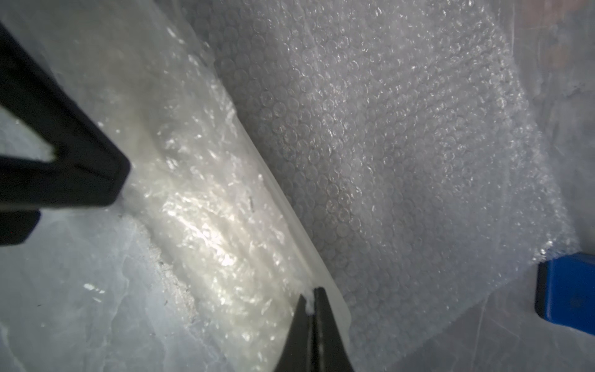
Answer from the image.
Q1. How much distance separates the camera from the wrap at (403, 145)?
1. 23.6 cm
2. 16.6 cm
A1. 2.

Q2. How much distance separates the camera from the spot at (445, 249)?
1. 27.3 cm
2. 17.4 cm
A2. 2.

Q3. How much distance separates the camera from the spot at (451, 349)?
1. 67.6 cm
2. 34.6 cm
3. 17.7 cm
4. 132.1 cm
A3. 3.

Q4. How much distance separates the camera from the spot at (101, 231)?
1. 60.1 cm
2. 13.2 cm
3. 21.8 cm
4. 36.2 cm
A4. 2.

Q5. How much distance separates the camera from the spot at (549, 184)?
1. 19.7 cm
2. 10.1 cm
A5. 1.

